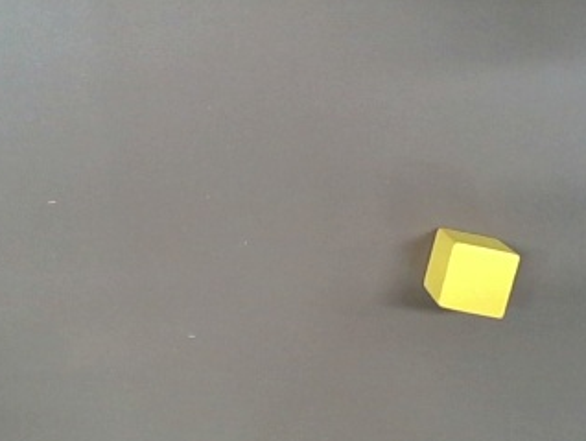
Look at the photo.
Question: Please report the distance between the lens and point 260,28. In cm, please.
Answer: 52.4cm.

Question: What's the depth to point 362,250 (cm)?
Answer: 56.6cm.

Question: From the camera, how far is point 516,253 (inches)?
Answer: 22.6in.

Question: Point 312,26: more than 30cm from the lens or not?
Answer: Yes.

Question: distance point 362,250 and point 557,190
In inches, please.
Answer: 6.2in.

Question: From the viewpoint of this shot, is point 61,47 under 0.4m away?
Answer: No.

